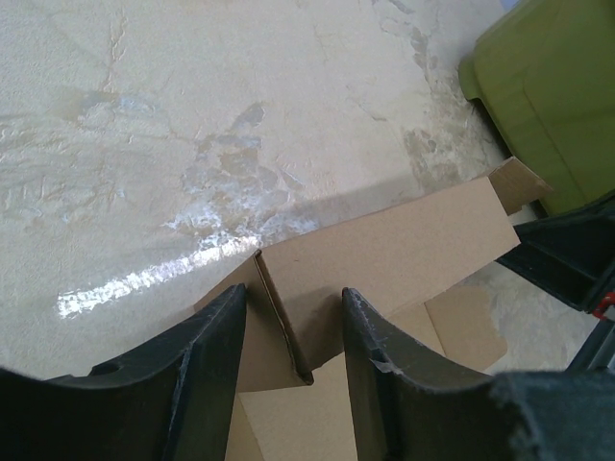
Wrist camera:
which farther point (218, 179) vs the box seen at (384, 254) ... point (218, 179)
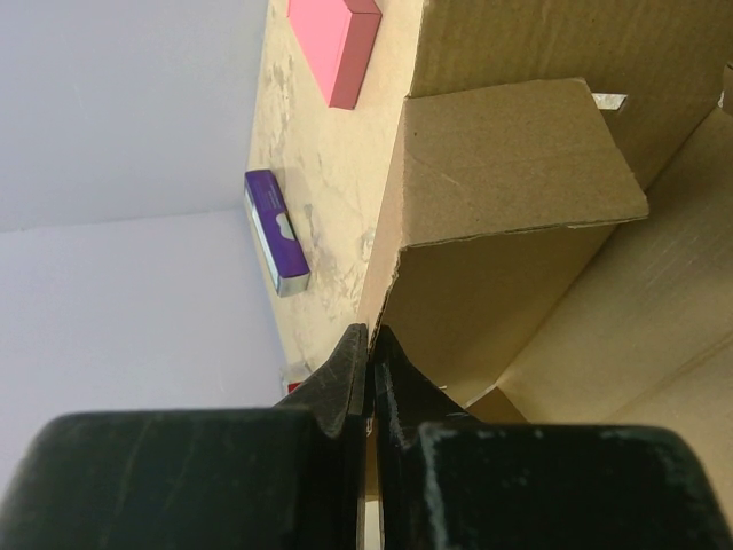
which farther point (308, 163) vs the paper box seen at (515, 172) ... point (308, 163)
